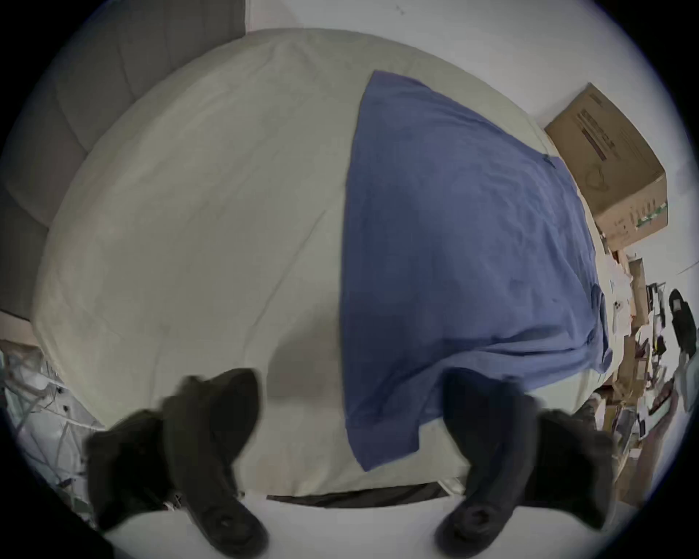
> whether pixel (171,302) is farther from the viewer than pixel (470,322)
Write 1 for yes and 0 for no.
0
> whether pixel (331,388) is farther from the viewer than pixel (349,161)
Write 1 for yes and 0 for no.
0
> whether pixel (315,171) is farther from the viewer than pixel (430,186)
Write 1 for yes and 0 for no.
0
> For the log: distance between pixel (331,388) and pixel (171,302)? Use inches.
About 4.9in
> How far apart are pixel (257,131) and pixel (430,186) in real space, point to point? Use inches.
About 7.0in
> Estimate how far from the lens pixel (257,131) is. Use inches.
About 5.9in
